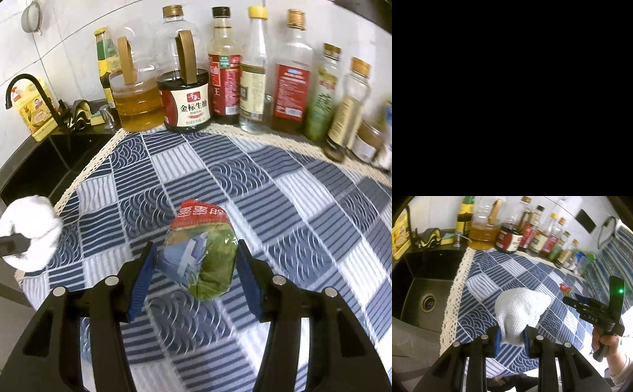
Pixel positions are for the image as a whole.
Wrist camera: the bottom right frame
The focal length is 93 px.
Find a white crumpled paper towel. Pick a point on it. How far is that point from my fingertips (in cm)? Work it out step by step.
Where the fingertips would meet: at (512, 320), depth ≈ 13.1 cm
White crumpled paper towel: at (521, 312), depth ≈ 9.6 cm
Forward = object depth - fingertip depth = 9.6 - 13.1 = -3.5 cm
Right of the fingertips ≈ 0.9 cm
Down from the fingertips ≈ -1.9 cm
Straight-line distance = √(forward² + right² + down²) = √((-3.5)² + 0.9² + (-1.9)²) = 4.1 cm
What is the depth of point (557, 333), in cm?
24.7
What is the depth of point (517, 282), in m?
0.295
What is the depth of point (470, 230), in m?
0.253
